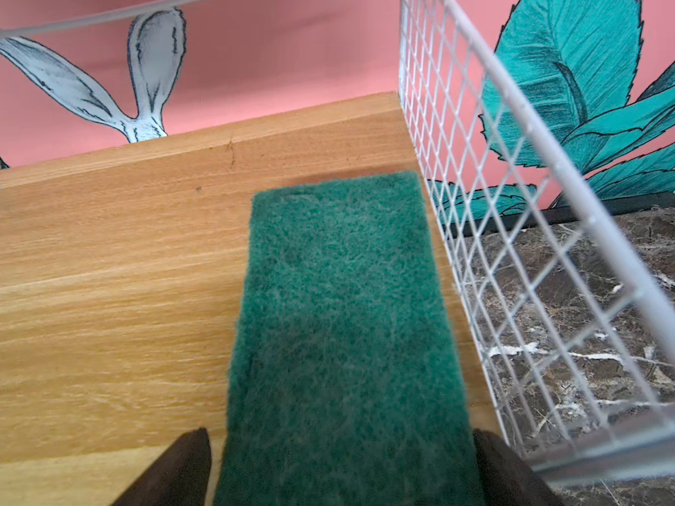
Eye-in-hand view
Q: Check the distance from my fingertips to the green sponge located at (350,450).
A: Around 0.013 m
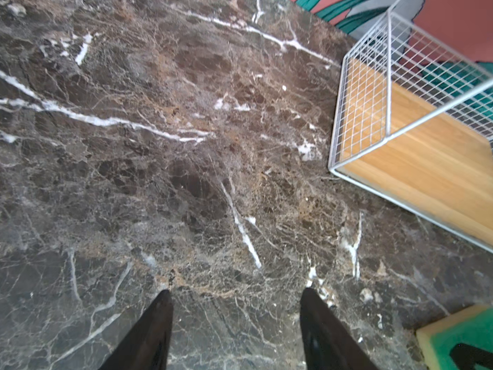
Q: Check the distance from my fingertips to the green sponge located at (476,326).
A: Around 0.329 m
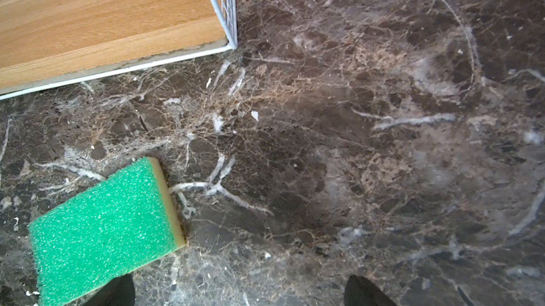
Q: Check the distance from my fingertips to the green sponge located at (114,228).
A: Around 0.123 m
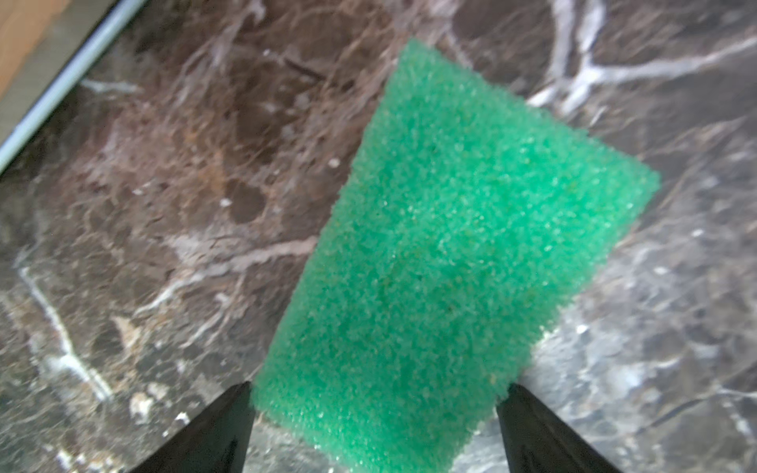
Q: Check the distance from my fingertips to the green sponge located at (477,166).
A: Around 0.079 m
